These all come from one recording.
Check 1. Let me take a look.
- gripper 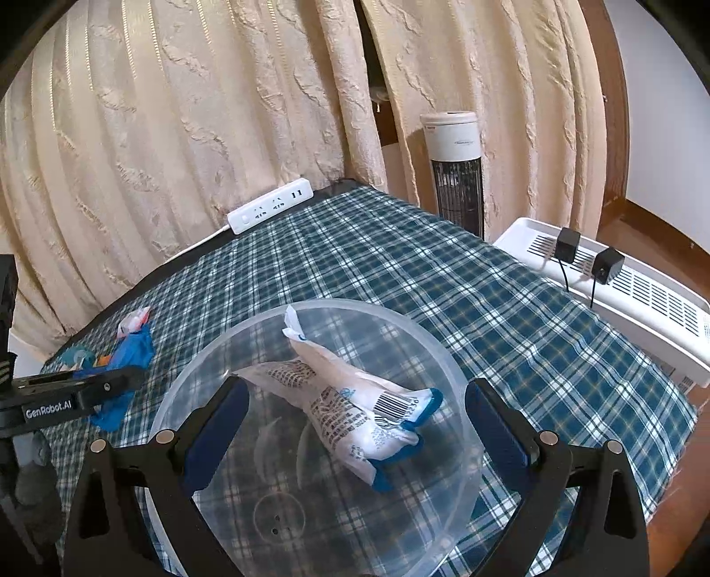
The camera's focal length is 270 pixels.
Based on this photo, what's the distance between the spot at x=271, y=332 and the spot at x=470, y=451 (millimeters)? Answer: Approx. 177 millimeters
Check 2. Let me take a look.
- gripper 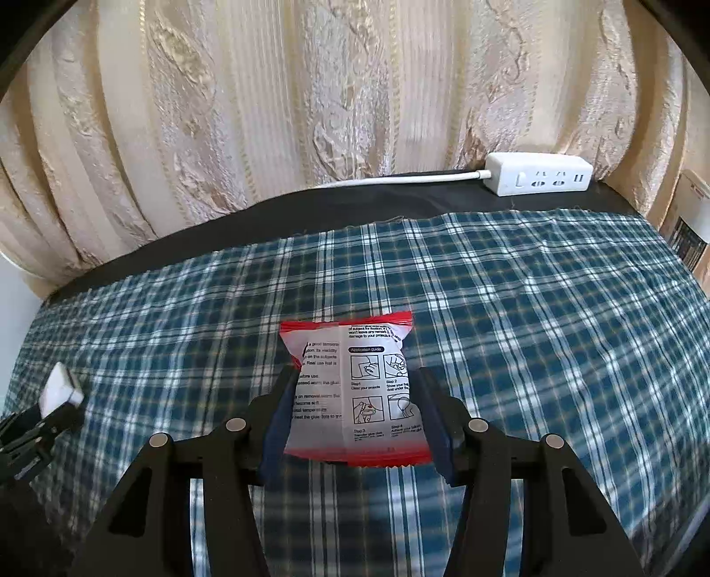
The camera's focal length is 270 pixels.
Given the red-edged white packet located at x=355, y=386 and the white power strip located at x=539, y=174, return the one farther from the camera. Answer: The white power strip
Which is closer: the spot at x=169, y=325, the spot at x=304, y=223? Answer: The spot at x=169, y=325
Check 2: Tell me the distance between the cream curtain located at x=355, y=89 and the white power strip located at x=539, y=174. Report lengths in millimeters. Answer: Approx. 228 millimeters
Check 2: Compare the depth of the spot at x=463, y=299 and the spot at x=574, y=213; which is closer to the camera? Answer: The spot at x=463, y=299
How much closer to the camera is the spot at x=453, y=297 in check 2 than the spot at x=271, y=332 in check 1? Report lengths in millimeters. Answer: 44 millimeters
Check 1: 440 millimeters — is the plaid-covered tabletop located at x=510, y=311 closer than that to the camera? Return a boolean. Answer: True
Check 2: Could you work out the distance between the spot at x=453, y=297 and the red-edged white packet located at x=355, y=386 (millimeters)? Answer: Approx. 106 millimeters
